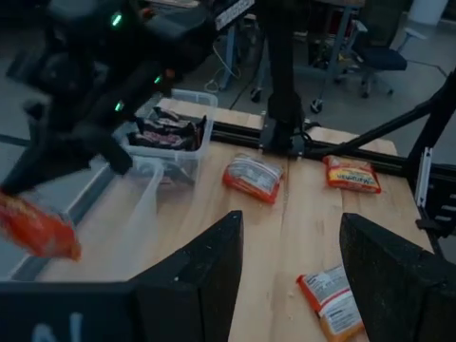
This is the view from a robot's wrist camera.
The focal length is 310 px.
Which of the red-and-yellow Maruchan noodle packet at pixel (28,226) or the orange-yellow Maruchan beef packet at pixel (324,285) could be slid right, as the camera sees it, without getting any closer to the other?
the orange-yellow Maruchan beef packet

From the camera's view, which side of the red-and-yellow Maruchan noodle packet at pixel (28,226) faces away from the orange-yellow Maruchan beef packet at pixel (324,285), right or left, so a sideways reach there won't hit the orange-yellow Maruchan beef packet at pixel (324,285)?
left

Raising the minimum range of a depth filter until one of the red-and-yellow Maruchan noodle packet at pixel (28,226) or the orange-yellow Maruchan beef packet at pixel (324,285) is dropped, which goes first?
the red-and-yellow Maruchan noodle packet

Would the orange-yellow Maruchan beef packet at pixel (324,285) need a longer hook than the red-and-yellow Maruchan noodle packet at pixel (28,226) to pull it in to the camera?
yes

